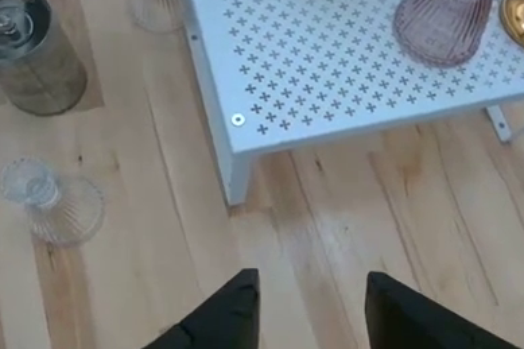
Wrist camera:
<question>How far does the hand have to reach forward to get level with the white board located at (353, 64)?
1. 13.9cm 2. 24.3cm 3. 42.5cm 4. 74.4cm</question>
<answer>2. 24.3cm</answer>
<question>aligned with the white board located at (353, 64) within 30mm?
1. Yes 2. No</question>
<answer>2. No</answer>
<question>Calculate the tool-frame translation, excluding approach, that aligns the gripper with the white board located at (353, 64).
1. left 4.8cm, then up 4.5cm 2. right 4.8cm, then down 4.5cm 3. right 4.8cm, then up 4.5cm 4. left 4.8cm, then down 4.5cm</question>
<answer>3. right 4.8cm, then up 4.5cm</answer>
